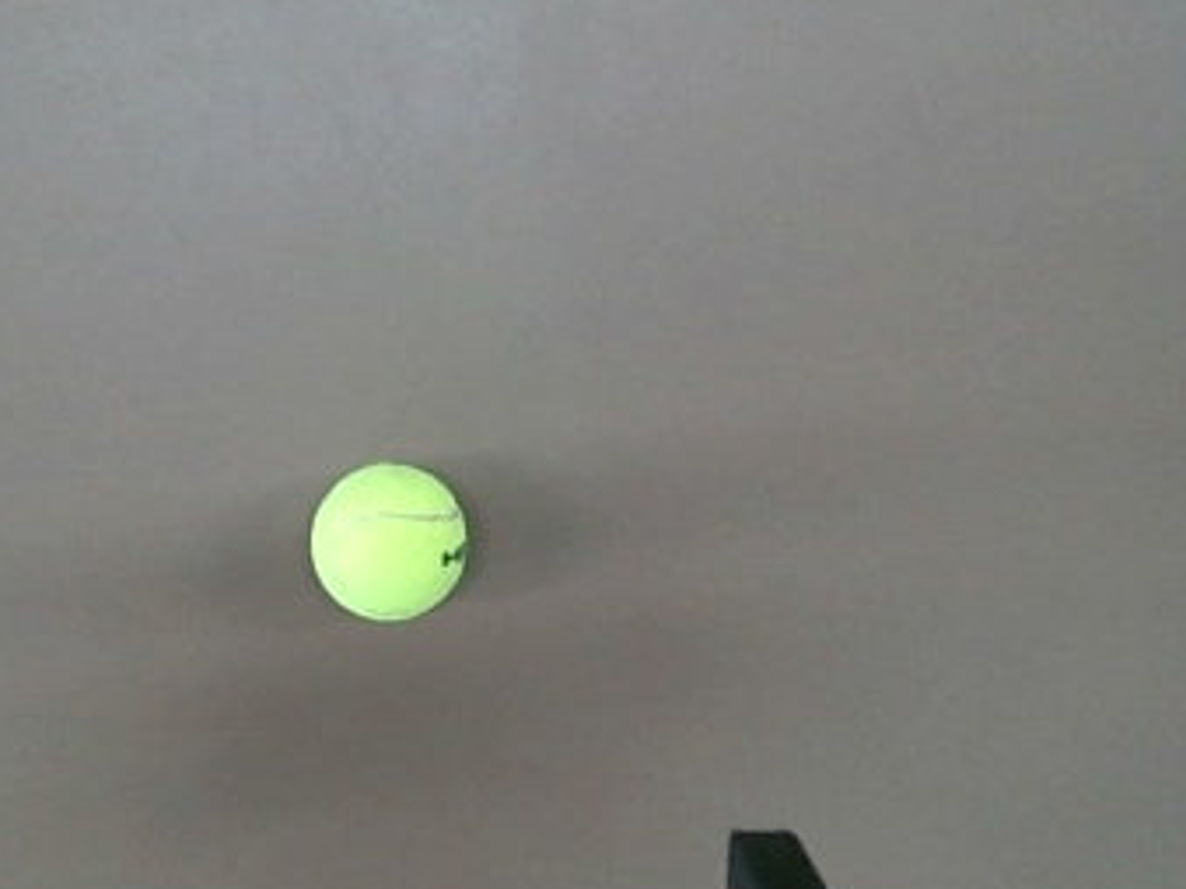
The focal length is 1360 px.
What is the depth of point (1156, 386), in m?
0.606
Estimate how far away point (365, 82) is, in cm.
58.9
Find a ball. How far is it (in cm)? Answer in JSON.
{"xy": [386, 526], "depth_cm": 55.3}
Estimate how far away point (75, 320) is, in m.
0.597
